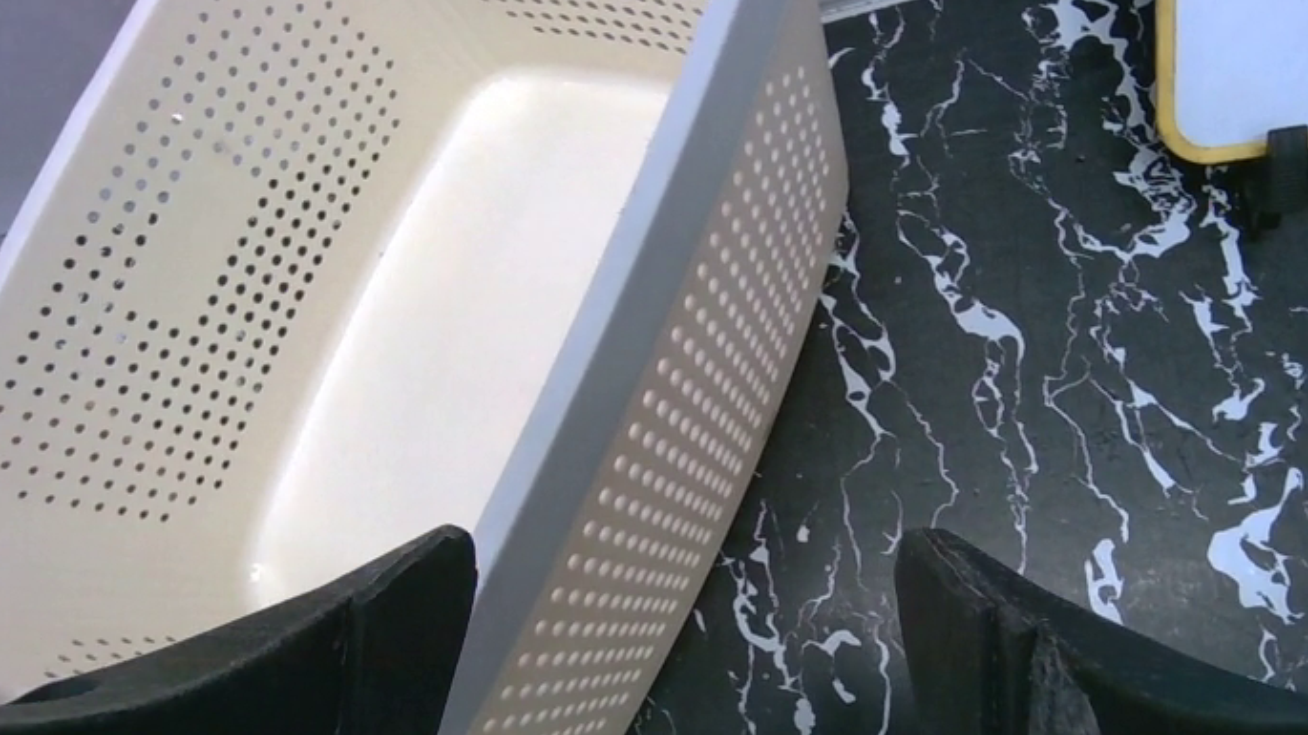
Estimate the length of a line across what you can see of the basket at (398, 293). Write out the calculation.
Actual size ≈ 29.5 cm
Edge pixels: (16, 223), (749, 477)
Apparent size = √((749 - 16)² + (477 - 223)²) = 776 px
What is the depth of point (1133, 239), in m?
0.352
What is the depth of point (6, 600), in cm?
31.8
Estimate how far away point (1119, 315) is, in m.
0.347
